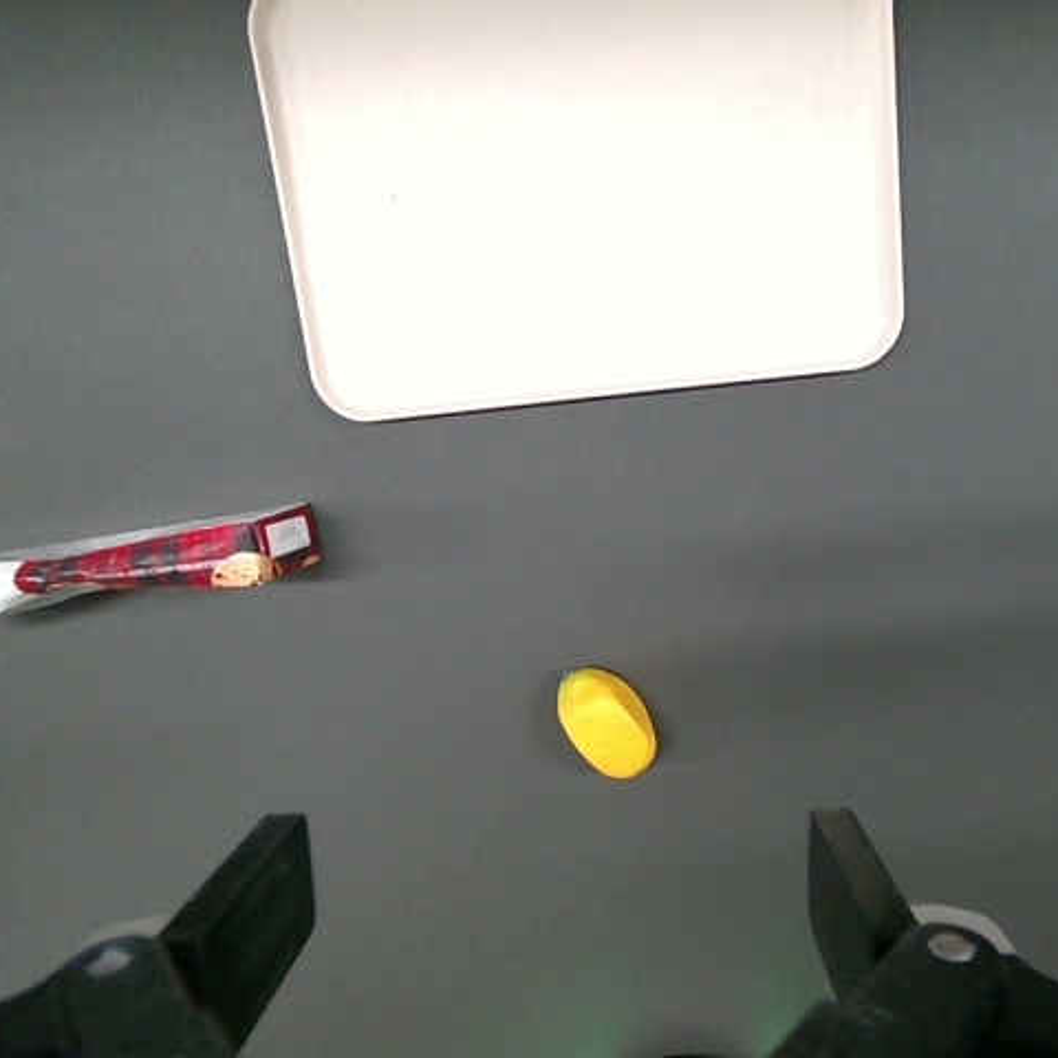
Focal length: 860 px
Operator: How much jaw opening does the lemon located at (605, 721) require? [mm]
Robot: approximately 54 mm
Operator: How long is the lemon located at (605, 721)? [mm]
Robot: approximately 82 mm
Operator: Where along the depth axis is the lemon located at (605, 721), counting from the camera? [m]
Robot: approximately 0.562 m
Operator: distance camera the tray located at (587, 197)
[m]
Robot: approximately 0.527 m
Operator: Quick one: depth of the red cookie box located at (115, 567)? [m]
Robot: approximately 0.511 m
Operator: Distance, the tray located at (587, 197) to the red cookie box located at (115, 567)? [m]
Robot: approximately 0.364 m
